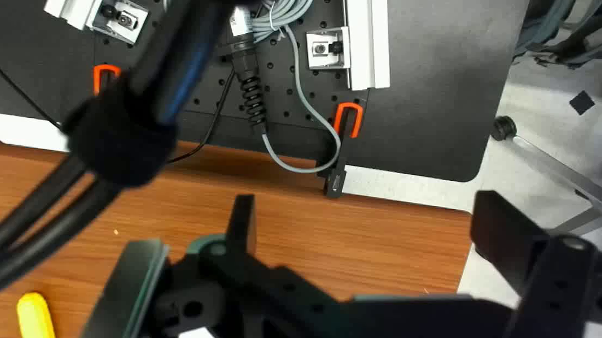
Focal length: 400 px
Estimate how far the spot at (141, 219) lies from the spot at (220, 126) in the physical scene. I need it in cm. -> 13.5 cm.
In this picture, how far from the camera is the spot at (257, 122)? I need it in cm. -> 43.7 cm.
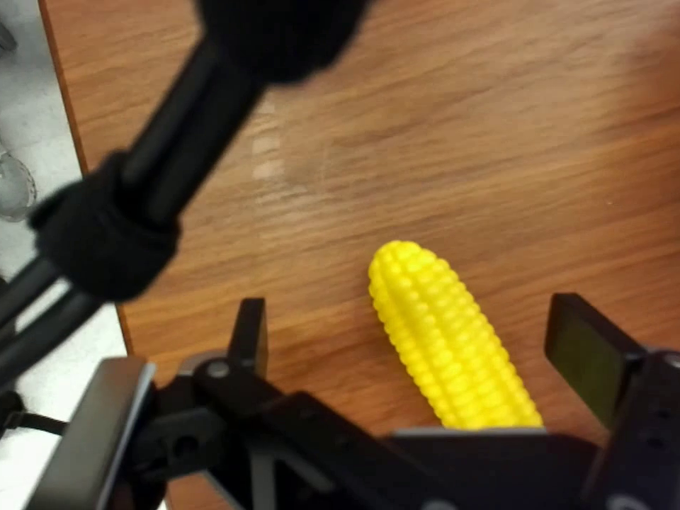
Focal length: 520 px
Estimate how far the yellow toy corn cob at (450, 340) lies from the spot at (514, 392) in the physical scene. I need it in cm. -> 2.5 cm.
In this picture, how far from the camera is the yellow toy corn cob at (450, 340)? I need it in cm. -> 15.8 cm.
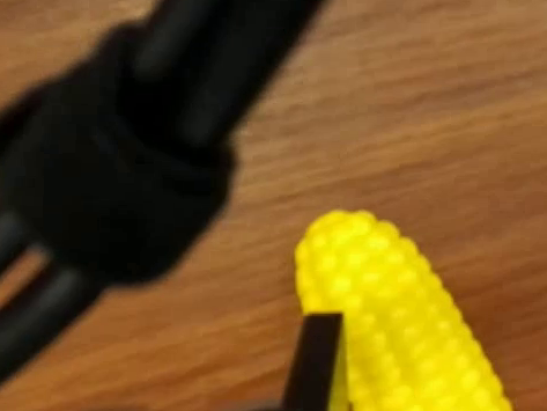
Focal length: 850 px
Estimate how far the spot at (333, 151) lies from the corn at (437, 386) in the physical scene. I need it in cm. -> 6.2 cm.
In this picture, how far from the camera is the corn at (437, 386)? I need it in cm. -> 16.4 cm.
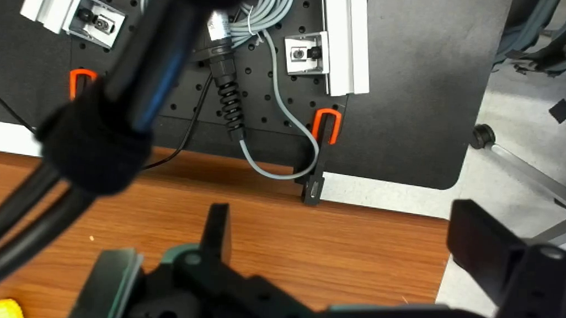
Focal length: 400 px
Estimate how far the spot at (486, 290) lies from the spot at (257, 161) in the physical scene. I need it in cm. -> 34.5 cm.
In this picture, how far from the camera is the spot at (257, 161)? I need it in cm. -> 46.4 cm.
